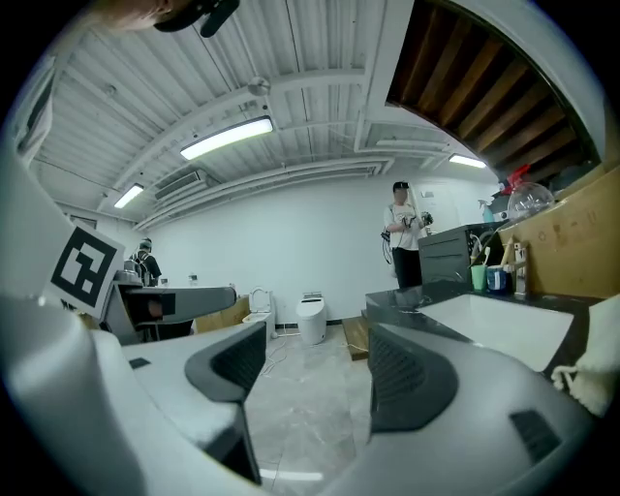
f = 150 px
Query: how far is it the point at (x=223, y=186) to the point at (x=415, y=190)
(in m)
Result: Around 3.56m.
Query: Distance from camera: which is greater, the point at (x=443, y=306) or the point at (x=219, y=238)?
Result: The point at (x=219, y=238).
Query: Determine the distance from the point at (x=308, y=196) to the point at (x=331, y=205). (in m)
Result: Around 0.45m.
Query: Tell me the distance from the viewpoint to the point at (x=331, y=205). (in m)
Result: Around 2.47m.
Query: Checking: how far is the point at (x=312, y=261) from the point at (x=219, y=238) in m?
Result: Around 1.85m.
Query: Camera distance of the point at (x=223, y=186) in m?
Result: Around 2.19m.
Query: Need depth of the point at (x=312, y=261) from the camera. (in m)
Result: Around 2.39m.
